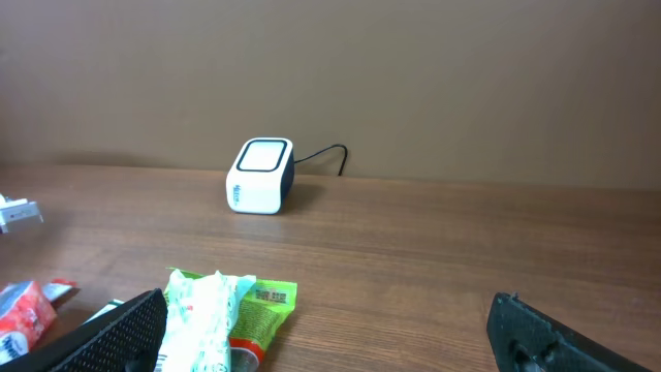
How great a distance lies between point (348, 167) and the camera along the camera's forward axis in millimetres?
640

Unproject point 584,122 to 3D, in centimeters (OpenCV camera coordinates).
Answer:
(40.1, -9.7, 51.9)

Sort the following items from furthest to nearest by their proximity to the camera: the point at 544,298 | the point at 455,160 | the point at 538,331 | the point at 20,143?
the point at 20,143
the point at 455,160
the point at 544,298
the point at 538,331

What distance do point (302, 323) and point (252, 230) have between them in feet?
0.63

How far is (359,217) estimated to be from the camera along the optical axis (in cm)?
50.1

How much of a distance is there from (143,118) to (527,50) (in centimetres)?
71.4

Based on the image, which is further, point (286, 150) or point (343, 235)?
point (286, 150)

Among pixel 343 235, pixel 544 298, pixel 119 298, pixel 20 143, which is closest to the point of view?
pixel 544 298

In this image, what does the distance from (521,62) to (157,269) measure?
58.7 cm

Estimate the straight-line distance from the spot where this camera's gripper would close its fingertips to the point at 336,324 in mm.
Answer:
248

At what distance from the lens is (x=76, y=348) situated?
0.06m

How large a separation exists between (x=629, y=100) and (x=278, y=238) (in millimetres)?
554

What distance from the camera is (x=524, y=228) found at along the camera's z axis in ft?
1.49

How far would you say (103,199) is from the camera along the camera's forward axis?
602 millimetres

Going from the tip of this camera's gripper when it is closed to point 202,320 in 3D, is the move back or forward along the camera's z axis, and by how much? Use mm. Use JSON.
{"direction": "forward", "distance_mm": 176}

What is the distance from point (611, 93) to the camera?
19.47 inches

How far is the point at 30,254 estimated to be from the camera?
0.46 m

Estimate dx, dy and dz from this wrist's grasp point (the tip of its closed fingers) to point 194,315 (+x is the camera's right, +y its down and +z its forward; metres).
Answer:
(-0.110, 0.074, 0.183)

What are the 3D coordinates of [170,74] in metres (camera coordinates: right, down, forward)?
(-0.300, -0.210, 0.639)

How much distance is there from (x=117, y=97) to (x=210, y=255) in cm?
46.8

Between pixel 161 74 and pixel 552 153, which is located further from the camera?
pixel 161 74

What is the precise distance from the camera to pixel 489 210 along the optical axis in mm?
503

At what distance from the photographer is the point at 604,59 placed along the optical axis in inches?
18.81

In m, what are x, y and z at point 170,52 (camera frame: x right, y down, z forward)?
(-0.291, -0.246, 0.619)

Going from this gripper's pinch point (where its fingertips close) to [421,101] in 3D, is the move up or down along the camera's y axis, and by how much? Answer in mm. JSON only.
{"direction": "up", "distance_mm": 173}

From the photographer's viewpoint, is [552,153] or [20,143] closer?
[552,153]

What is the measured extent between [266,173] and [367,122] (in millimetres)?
204
